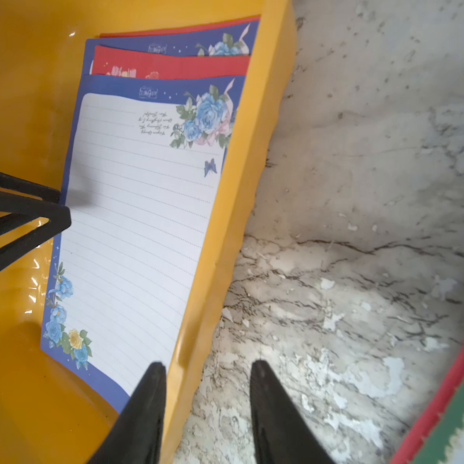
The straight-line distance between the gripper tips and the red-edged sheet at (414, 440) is 10.8 cm.
